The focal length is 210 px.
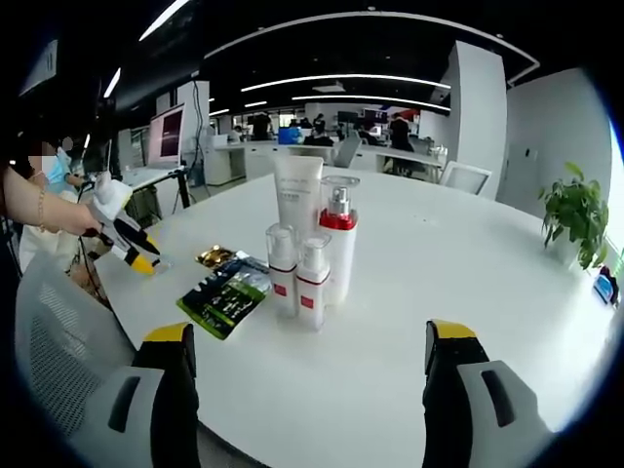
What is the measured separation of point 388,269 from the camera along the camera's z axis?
0.336m

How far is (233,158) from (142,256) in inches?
144.36

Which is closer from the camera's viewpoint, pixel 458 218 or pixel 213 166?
pixel 458 218

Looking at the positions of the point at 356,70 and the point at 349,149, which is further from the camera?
the point at 356,70

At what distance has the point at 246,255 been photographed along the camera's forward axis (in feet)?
1.217

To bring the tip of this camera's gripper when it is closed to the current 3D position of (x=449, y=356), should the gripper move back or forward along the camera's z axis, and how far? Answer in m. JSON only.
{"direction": "back", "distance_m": 0.066}

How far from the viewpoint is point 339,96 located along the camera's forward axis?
4758 mm

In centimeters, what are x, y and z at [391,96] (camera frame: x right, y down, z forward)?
(222.1, -373.1, 431.6)

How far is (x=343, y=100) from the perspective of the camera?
15.795 feet

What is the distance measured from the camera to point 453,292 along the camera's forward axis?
272 millimetres

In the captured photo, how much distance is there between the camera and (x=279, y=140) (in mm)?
2694

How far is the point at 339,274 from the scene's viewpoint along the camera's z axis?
0.236 meters

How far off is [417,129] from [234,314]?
6039 millimetres

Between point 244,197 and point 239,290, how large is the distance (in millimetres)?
465

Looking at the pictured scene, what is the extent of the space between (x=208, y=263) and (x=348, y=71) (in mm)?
5311

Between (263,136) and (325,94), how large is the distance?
96.80 inches

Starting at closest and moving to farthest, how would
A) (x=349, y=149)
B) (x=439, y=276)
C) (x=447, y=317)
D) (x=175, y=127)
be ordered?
(x=447, y=317) < (x=439, y=276) < (x=175, y=127) < (x=349, y=149)

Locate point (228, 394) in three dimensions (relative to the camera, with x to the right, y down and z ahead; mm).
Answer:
(-82, 163, 152)

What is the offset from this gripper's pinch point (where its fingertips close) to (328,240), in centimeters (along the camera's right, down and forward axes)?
(0.7, -5.0, 6.7)

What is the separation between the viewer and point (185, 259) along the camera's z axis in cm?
35.9

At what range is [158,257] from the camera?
1.176 ft

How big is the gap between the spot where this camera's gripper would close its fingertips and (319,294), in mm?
76

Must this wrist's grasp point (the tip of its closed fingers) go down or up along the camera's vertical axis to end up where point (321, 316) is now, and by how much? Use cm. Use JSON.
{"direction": "down", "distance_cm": 3.8}

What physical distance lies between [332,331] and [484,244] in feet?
1.554

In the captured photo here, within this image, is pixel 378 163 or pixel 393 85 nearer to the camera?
pixel 378 163

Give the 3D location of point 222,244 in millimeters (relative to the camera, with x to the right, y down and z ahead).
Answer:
(-183, 20, 412)

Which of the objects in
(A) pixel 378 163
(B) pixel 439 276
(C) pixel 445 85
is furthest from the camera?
(C) pixel 445 85
